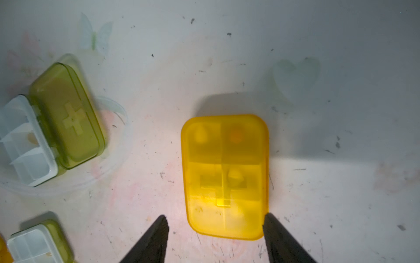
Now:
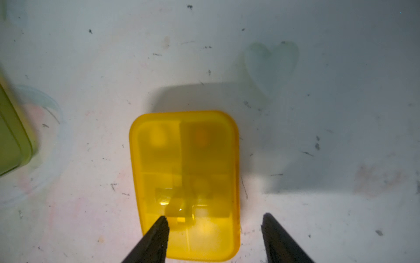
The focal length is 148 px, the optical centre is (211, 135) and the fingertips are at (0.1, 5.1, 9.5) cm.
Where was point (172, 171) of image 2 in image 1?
[213, 162]
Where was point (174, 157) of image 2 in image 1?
[216, 151]
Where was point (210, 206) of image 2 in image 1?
[244, 190]
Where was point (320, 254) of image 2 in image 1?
[341, 244]
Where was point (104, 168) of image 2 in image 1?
[155, 160]
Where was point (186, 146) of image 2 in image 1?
[225, 142]
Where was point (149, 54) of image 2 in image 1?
[196, 71]
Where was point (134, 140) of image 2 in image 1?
[184, 137]
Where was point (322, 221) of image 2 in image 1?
[343, 213]
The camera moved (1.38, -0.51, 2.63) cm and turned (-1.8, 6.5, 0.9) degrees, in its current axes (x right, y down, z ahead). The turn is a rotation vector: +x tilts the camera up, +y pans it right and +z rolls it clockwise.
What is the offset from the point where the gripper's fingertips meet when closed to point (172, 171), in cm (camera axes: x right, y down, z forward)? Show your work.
Same point in image 1: (213, 162)
Lens distortion: small
With the camera's turn undone = (213, 162) rotated by (1.8, -6.5, -0.9) degrees = (197, 157)
Shift in x = 197 - 172 = 25 px
Pixels from centre = 197 - 211 = -14 px
Depth = (focal length · move right - pixels from centre · move ahead) / shift = (148 · 1.38 - (-14) · 2.63) / 25 = (204.24 - (-36.82)) / 25 = 241.06 / 25 = 9.6 cm
Right of the camera ≈ -2.6 cm
Down from the camera ≈ 2.2 cm
Offset = (right, down, depth) - fingertips = (-2.6, 2.2, 9.6) - (0.1, 5.1, 9.5) = (-2.7, -2.9, 0.1) cm
Is that point where the fingertips would close? no
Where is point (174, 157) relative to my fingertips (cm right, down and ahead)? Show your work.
Same point in image 1: (216, 151)
Lens distortion: small
With the camera's turn undone = (216, 151) rotated by (1.8, -6.5, -0.9) degrees = (199, 146)
Shift in x = 199 - 174 = 25 px
Pixels from centre = 199 - 211 = -12 px
Depth = (focal length · move right - pixels from centre · move ahead) / shift = (148 · 1.38 - (-12) · 2.63) / 25 = (204.24 - (-31.56)) / 25 = 235.8 / 25 = 9.4 cm
Right of the camera = (x - centre x) · depth / focal length = (174 - 211) · 9.4 / 148 = -2.4 cm
Down from the camera = (y - centre y) · depth / focal length = (157 - 135) · 9.4 / 148 = 1.4 cm
Offset = (right, down, depth) - fingertips = (-2.4, 1.4, 9.4) - (0.1, 5.1, 9.5) = (-2.5, -3.7, -0.1) cm
Is that point where the fingertips would close? no
